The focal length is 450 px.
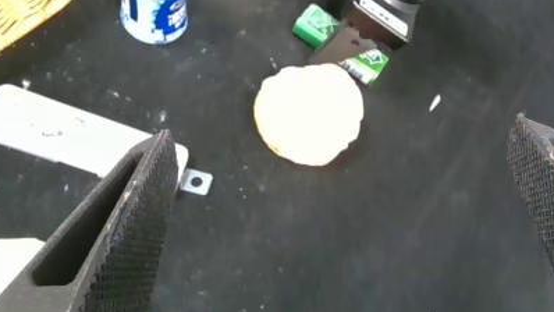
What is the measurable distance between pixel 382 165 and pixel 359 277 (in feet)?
0.30

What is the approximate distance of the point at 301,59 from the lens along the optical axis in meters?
0.38

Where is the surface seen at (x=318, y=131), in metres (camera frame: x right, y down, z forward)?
(0.030, -0.017, 0.321)

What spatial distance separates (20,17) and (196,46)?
0.12 meters

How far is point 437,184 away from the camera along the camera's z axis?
1.189 feet

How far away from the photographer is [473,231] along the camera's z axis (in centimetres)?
35.4

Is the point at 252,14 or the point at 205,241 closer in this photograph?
the point at 205,241

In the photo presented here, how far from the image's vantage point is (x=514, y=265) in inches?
13.85

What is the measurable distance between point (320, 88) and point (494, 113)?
0.632 feet

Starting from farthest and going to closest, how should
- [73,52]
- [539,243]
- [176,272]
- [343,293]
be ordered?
[539,243] → [73,52] → [343,293] → [176,272]

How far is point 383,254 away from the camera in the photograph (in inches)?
12.88

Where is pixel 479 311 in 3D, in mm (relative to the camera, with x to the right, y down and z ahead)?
(153, 117, 329)

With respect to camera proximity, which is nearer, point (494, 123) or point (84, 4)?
point (84, 4)

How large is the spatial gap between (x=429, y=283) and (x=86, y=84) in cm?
28.5

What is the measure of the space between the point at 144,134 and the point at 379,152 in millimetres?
180

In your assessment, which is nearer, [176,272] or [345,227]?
[176,272]

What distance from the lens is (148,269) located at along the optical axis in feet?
0.34

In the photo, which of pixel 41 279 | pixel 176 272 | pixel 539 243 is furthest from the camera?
pixel 539 243

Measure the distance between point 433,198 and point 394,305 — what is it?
0.308ft

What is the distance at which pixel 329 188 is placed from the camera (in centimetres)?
33.7

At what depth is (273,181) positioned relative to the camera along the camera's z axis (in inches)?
12.95

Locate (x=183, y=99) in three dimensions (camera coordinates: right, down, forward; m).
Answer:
(-0.068, -0.042, 0.336)

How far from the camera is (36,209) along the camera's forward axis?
0.928ft
